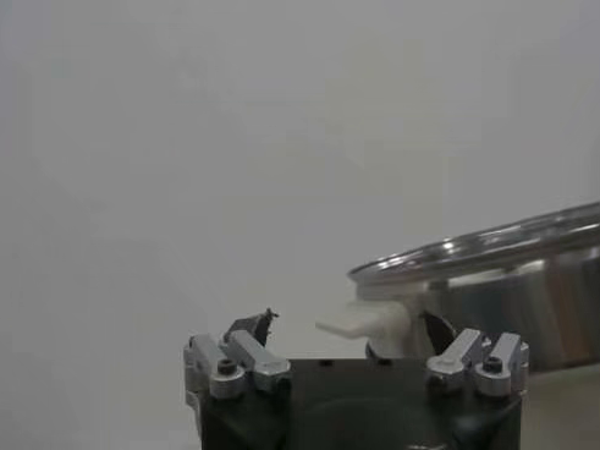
distance from the white side handle at (362, 322) to the spot at (111, 153) (millimeters) = 535
the white side handle at (362, 322) depth value (millimeters) = 280
farthest of the spot at (202, 32) and the spot at (571, 237) = spot at (202, 32)
